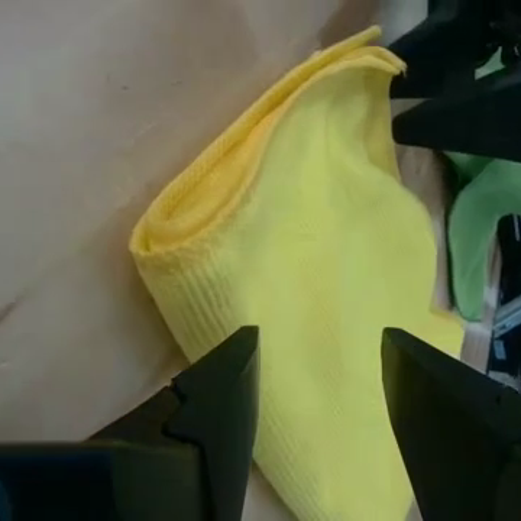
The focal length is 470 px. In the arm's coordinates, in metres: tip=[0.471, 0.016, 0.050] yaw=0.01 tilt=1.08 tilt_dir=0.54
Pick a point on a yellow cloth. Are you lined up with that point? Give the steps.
Yellow cloth: at (282, 245)
Going straight down, the gripper lands at: (194, 342)
Offset right in the image ~ 0.022 m
Offset up in the image ~ 0.029 m
Image right, in the arm's axes = (cos(yaw), sin(yaw)) = (cos(0.01), sin(0.01)) = (1.000, 0.010)
Image up, in the arm's axes = (-sin(yaw), cos(yaw)) = (-0.010, 1.000)
Move = offset right * image right + offset up * image up = 0.022 * (1.000, 0.010) + 0.029 * (-0.010, 1.000) = (0.022, 0.029) m
Target = tip + move = (0.471, 0.016) + (0.022, 0.029) = (0.493, 0.045) m
Distance to move = sqrt(0.022**2 + 0.029**2) = 0.036 m
Lined up (within 0.02 m)? 0.036 >= 0.02, so no
